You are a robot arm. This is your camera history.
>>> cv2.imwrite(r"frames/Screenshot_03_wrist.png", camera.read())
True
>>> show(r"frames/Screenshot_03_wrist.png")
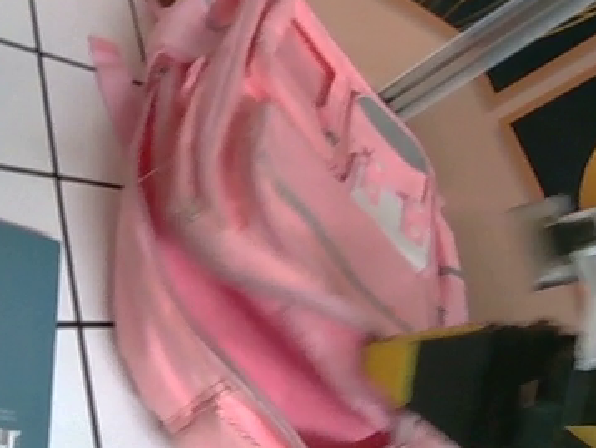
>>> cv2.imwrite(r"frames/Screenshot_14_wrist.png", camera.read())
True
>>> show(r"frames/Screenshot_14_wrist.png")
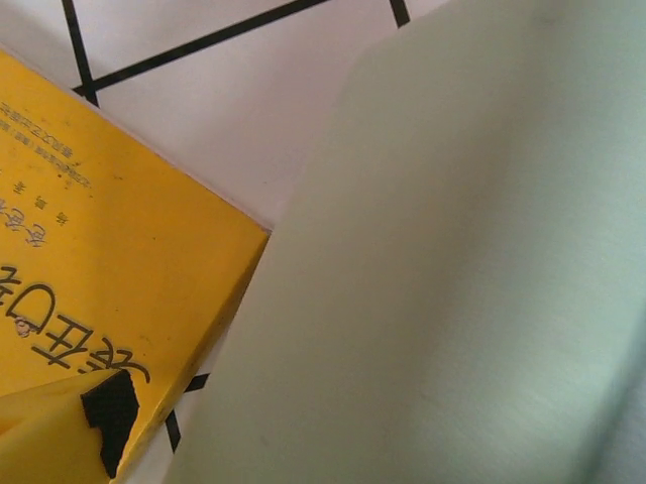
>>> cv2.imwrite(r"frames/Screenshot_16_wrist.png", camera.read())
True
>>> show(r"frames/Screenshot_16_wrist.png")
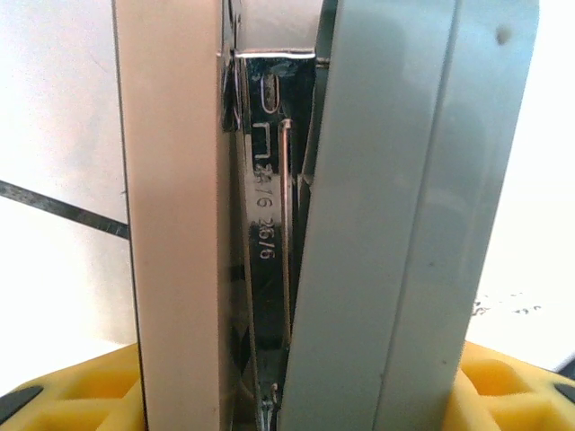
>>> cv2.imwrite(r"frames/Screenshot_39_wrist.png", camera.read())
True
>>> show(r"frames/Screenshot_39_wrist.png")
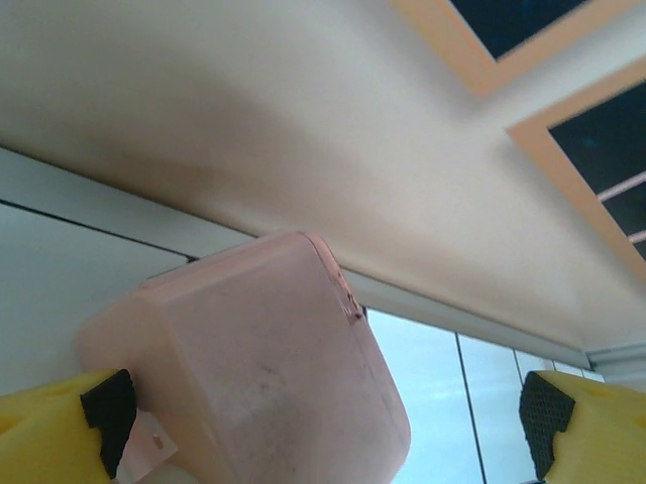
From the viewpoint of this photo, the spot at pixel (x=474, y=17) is 102 mm away.
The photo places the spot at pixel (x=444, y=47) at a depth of 109 mm.
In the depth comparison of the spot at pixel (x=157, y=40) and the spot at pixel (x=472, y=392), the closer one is the spot at pixel (x=157, y=40).
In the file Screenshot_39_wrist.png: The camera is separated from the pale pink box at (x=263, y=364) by 87 mm.
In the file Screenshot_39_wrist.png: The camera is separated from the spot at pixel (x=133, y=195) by 148 mm.
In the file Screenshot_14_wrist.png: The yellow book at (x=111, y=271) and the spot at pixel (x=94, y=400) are 42 mm apart.
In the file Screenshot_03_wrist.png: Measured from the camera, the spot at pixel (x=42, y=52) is 447 mm away.
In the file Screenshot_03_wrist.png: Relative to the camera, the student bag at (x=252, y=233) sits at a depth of 403 mm.
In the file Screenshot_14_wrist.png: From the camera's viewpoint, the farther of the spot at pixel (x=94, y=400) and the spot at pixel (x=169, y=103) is the spot at pixel (x=169, y=103).
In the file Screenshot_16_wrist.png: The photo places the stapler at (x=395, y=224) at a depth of 51 mm.
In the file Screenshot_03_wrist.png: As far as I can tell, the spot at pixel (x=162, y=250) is 378 mm from the camera.
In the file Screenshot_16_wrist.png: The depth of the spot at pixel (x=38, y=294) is 94 mm.
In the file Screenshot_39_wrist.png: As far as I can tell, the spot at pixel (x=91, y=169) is 134 mm from the camera.
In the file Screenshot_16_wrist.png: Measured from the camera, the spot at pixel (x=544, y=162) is 84 mm away.
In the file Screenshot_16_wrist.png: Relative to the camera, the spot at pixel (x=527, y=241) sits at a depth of 90 mm.
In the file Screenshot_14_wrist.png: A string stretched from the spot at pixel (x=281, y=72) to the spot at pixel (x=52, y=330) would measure 100 mm.
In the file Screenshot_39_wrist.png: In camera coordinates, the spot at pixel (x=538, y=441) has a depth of 88 mm.
